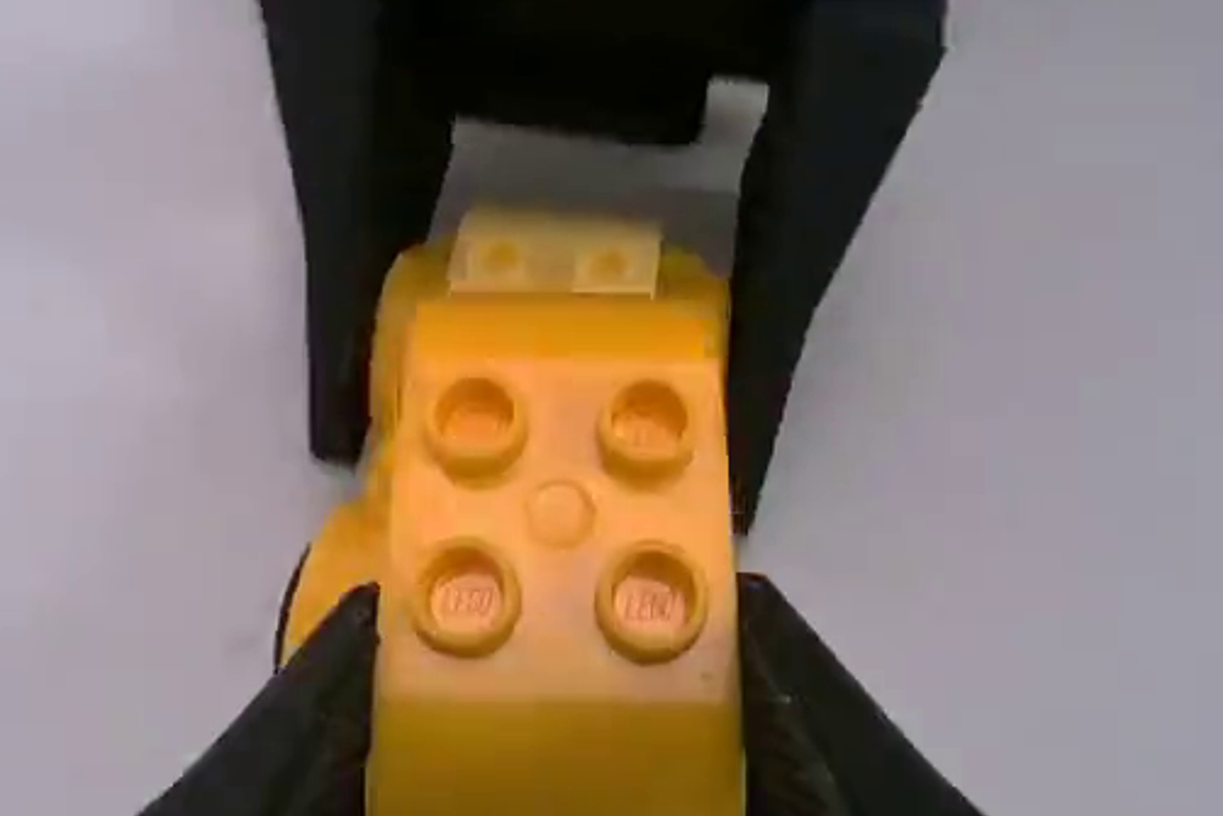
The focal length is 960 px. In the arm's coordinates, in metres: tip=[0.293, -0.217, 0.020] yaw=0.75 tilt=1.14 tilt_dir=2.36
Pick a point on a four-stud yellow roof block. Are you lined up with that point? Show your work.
Four-stud yellow roof block: at (561, 512)
Spot straight below the gripper: (559, 634)
Gap right in the picture ≈ 0.001 m
Gap up in the picture ≈ 0.007 m
Picture right, in the arm's axes = (cos(yaw), sin(yaw)) = (cos(0.75), sin(0.75)) = (0.732, 0.682)
Picture up, in the arm's axes = (-sin(yaw), cos(yaw)) = (-0.682, 0.732)
Move = gap right × picture right + gap up × picture up = 0.001 × (0.732, 0.682) + 0.007 × (-0.682, 0.732) = (-0.004, 0.006) m
Goal = tip + move = (0.293, -0.217) + (-0.004, 0.006) = (0.289, -0.211) m
Distance to move = √((-0.004)² + 0.006²) = 0.007 m
Lined up (within 0.02 m)? 0.007 < 0.02, so yes
